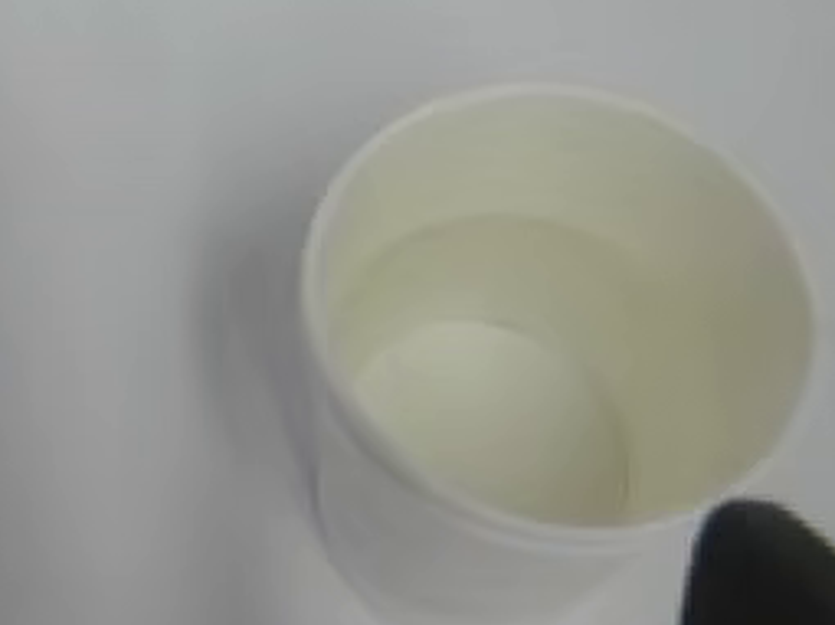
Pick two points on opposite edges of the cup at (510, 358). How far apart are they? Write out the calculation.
Real size ≈ 7.1 cm
Opposite edges: (317, 373), (813, 335)
Apparent size = √((813 - 317)² + (373 - 335)²) = 497 px
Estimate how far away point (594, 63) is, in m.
0.358
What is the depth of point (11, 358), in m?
0.311
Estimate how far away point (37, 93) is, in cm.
34.7
